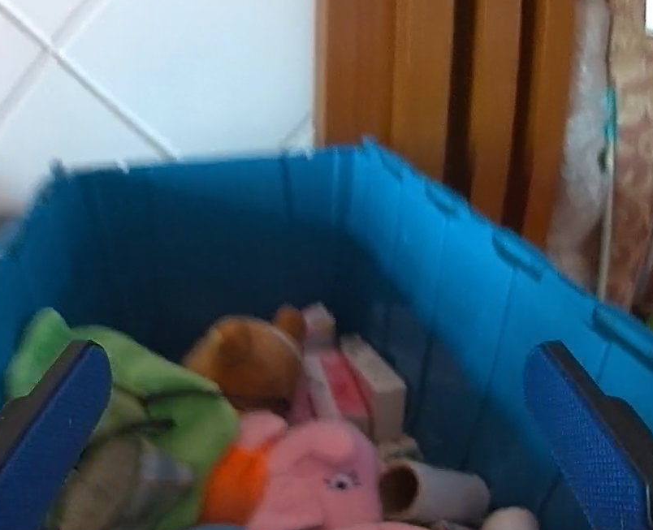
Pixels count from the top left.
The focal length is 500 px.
Measured from the camera, the surface at [457, 40] is 0.761 meters away.
Measured from the camera, the brown bear at [247, 350] is 0.408 meters away.
Comparing how far the surface at [517, 21] and the blue crate at [247, 228] are from the camera, the nearer is the blue crate at [247, 228].
Along the camera's viewing axis, the surface at [14, 338] is 0.308 meters out.
Of the surface at [568, 45] and the surface at [412, 412], the one sitting further away is the surface at [568, 45].
